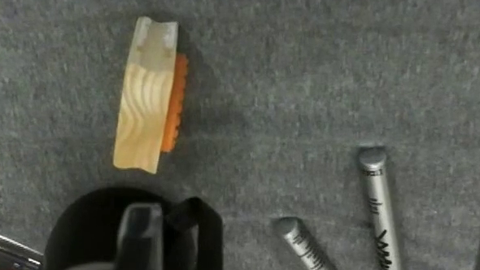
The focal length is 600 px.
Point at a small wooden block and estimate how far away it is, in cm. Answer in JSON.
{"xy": [146, 97], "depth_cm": 24.5}
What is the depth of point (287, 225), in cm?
33.3
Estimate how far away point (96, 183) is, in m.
0.33
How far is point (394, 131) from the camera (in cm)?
30.2
